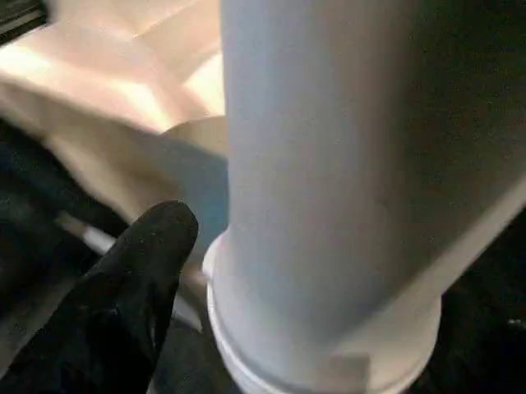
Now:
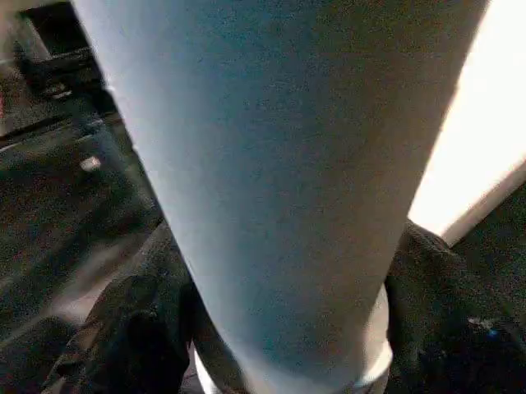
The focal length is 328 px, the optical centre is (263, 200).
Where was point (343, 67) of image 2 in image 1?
moved
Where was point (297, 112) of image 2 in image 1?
moved
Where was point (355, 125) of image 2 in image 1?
moved
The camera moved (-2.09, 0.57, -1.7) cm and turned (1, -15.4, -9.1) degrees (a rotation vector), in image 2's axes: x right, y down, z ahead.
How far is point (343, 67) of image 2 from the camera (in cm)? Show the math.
Match in image 1: it moved, so can't triangulate
Depth by eye ≈ 3.3 cm
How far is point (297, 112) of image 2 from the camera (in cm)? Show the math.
Match in image 1: it moved, so can't triangulate
Depth by eye ≈ 3.6 cm
